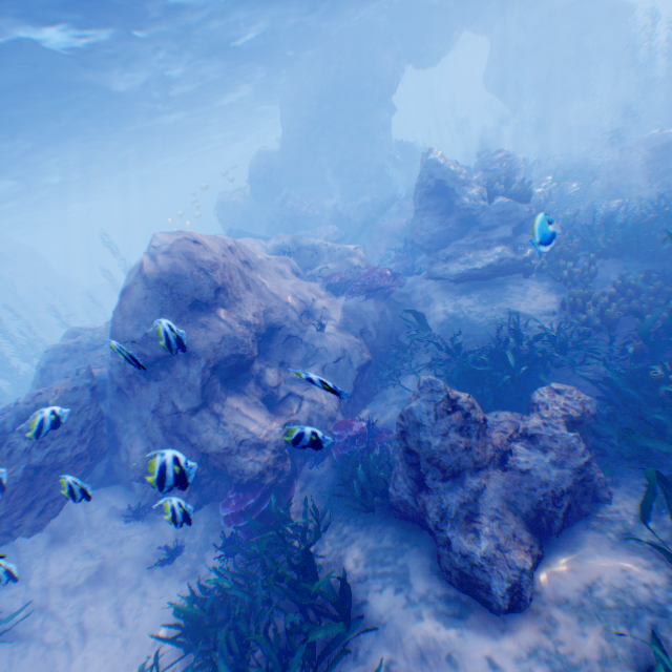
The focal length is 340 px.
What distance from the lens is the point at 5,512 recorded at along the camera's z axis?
629 cm

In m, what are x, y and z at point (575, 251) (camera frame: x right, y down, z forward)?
(7.24, -2.55, 10.13)

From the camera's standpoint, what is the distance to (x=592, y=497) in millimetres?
5188

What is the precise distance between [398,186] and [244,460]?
2716cm

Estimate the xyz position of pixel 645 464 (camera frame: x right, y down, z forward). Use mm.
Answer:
(4864, 2023, 5285)

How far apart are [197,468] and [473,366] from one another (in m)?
6.91

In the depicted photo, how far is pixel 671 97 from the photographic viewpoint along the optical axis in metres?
23.9

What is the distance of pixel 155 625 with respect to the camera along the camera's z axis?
6242 mm

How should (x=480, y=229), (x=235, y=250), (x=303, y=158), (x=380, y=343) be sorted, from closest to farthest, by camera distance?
(x=235, y=250) → (x=380, y=343) → (x=480, y=229) → (x=303, y=158)

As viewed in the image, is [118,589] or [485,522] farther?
[118,589]

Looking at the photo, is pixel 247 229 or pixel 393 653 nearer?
pixel 393 653

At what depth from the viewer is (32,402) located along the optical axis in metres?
6.97

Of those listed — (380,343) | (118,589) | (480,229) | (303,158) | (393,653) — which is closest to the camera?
(393,653)

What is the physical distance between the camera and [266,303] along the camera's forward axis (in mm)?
9297

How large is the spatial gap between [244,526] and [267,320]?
4.90 metres

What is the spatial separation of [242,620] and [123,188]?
2191 inches

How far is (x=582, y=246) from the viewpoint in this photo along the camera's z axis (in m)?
10.8

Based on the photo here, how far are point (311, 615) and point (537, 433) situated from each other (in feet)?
14.8

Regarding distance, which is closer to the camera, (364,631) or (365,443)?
(364,631)

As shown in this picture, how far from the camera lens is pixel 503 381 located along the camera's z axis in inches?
321

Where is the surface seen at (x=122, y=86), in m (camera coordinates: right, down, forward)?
(-11.07, -12.92, 17.41)

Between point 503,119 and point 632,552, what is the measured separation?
2286 inches

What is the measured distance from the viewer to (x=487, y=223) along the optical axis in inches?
457
